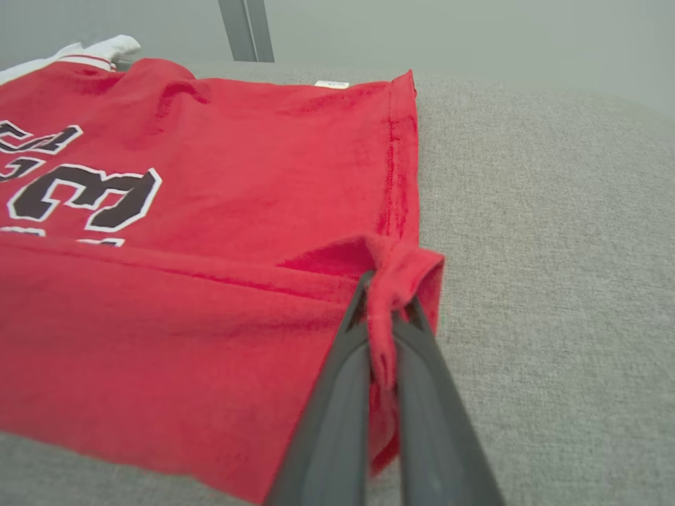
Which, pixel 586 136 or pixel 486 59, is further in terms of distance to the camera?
pixel 486 59

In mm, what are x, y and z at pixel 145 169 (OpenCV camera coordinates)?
(-110, -48, 209)

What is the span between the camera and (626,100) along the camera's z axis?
0.303 meters

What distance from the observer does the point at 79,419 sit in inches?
5.16

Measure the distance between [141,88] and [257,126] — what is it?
9.2cm

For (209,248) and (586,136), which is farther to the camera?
(586,136)

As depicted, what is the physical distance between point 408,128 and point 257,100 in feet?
0.384

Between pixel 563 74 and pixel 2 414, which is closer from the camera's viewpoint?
pixel 2 414

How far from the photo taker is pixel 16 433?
0.431 feet

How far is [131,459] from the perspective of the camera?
0.409 feet

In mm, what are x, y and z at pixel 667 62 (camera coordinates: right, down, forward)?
(530, -309, 488)

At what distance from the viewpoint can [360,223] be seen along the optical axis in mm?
176

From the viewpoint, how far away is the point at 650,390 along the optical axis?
125mm

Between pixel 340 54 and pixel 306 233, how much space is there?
53.9 cm

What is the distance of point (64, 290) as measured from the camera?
0.147 meters

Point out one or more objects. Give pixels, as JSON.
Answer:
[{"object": "garment", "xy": [392, 282]}]

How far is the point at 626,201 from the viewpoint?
19.4 cm

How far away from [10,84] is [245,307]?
285 millimetres
